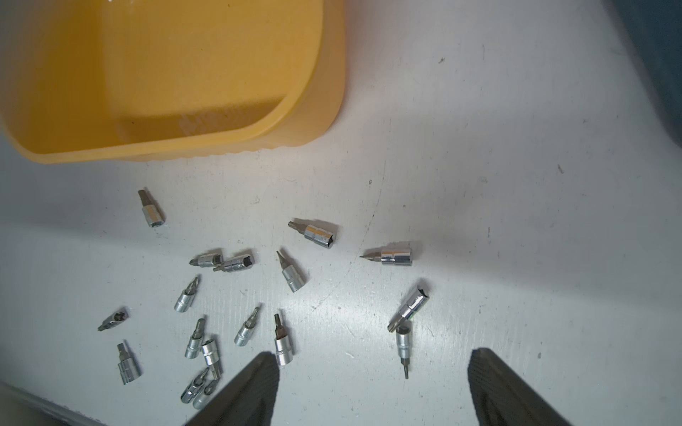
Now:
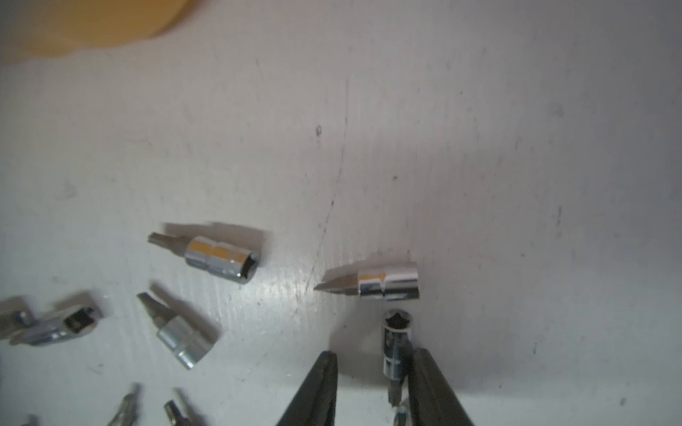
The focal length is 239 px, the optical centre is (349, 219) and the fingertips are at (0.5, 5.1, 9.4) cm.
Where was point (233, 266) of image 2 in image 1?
[325, 239]
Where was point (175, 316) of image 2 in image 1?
[290, 265]
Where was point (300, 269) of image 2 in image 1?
[354, 247]
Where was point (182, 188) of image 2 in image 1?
[305, 202]
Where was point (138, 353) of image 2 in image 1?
[266, 285]
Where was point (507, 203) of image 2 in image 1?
[460, 223]
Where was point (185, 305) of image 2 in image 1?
[294, 261]
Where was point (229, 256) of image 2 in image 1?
[323, 234]
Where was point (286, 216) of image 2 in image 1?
[351, 219]
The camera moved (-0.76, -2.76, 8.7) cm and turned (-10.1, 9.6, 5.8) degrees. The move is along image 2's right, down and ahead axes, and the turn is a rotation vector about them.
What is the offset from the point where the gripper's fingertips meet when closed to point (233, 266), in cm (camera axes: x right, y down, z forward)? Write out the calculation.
In image 1: (325, 239)
Lens distortion: small
Corrected for the turn = (325, 239) rotated by (10.1, -9.6, -5.8) degrees = (284, 201)
Shift in y = 201 - 266 = -65 px
Pixels from centre = 201 - 219 = -18 px
Depth = (focal length × move down - pixels from centre × move ahead) / shift = (239 × (-2.76) - (-18) × 8.7) / (-65) = (-659.64 - (-156.6)) / (-65) = -503.04 / (-65) = 7.7 cm
Right of the camera = (x - centre x) × depth / focal length = (233 - 349) × 7.7 / 239 = -3.7 cm
Down from the camera = (y - centre y) × depth / focal length = (266 - 219) × 7.7 / 239 = 1.5 cm
From the fingertips = (right, down, depth) - fingertips = (-3.7, 1.5, 7.7) - (0.5, 5.1, 9.4) = (-4.2, -3.6, -1.7) cm
If I closed now, would that point be between the fingertips? no
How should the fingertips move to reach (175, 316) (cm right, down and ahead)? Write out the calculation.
In image 1: (290, 265)
Lens distortion: small
Corrected for the turn = (290, 265) rotated by (10.1, -9.6, -5.8) degrees = (250, 232)
Shift in y = 232 - 316 = -84 px
Pixels from centre = 232 - 219 = 13 px
Depth = (focal length × move down - pixels from centre × move ahead) / shift = (239 × (-2.76) - 13 × 8.7) / (-84) = (-659.64 - 113.1) / (-84) = -772.74 / (-84) = 9.2 cm
Right of the camera ≈ -6.7 cm
Down from the camera ≈ 3.5 cm
From the fingertips = (right, down, depth) - fingertips = (-6.7, 3.5, 9.2) - (0.5, 5.1, 9.4) = (-7.2, -1.6, -0.2) cm
If I closed now, would that point be between the fingertips? no
